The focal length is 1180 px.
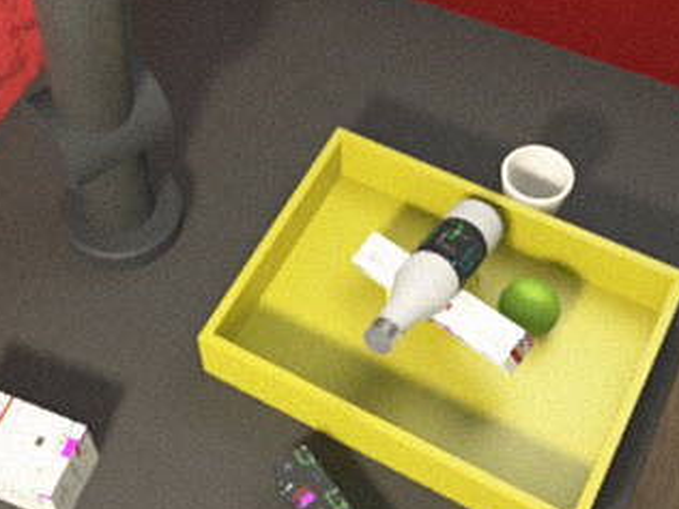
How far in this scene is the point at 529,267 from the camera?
51.67 inches

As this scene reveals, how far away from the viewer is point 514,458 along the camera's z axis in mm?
1199

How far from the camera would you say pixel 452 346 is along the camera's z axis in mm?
1262

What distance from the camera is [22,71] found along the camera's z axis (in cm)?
142.4

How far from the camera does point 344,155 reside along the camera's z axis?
1.341m

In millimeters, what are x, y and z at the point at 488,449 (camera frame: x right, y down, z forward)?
(147, 192, 1203)

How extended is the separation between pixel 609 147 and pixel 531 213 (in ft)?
0.645

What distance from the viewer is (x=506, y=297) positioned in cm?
123.5

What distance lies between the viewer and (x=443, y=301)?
115.0 centimetres

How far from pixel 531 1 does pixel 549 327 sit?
1.425 feet

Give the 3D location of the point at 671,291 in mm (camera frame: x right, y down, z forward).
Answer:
(331, 35, 1216)

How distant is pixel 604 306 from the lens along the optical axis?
4.227 feet

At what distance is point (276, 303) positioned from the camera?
1286mm

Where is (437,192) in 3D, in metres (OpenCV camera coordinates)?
(0.107, -0.069, 1.309)
